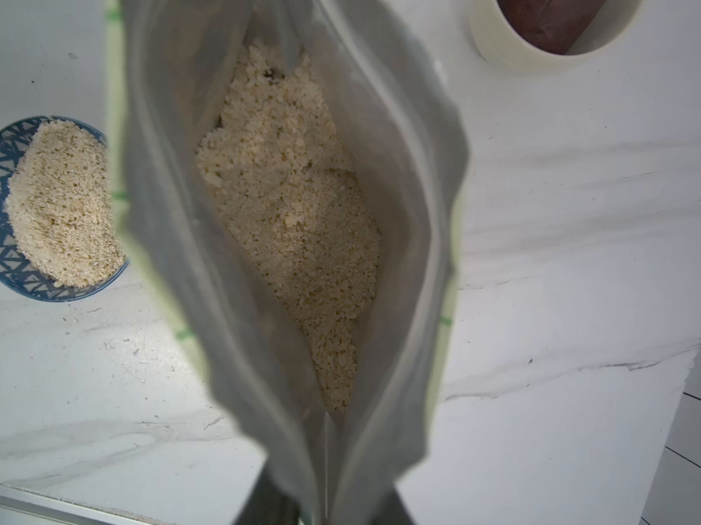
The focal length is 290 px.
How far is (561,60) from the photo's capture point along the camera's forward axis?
8.36 inches

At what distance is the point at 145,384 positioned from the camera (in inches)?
9.71

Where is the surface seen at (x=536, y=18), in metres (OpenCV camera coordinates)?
(0.126, -0.155, 0.213)

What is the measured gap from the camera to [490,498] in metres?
0.291

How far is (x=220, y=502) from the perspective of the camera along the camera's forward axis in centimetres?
25.9

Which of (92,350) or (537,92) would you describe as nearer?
(92,350)

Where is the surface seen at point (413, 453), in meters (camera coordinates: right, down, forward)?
(0.013, 0.039, 0.066)

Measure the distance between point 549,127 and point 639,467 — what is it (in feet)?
1.033

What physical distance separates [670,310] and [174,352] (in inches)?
18.05

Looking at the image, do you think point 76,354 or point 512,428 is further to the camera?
point 512,428

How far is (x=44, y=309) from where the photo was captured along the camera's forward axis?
0.767ft

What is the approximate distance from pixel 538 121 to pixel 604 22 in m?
0.070

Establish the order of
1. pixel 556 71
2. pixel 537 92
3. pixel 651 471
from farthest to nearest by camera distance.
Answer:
pixel 651 471 → pixel 537 92 → pixel 556 71

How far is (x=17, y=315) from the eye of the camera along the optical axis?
9.10 inches

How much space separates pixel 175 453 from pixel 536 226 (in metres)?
0.378

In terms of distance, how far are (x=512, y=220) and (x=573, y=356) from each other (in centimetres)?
13.3

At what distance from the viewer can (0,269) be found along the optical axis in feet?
0.595

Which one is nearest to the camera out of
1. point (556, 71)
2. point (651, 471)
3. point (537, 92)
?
point (556, 71)

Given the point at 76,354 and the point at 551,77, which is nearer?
the point at 76,354

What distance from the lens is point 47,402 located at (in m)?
0.237

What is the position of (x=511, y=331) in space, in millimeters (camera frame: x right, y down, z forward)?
(147, 59, 285)

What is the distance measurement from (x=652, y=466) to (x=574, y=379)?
11.5cm

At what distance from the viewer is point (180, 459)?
9.97 inches
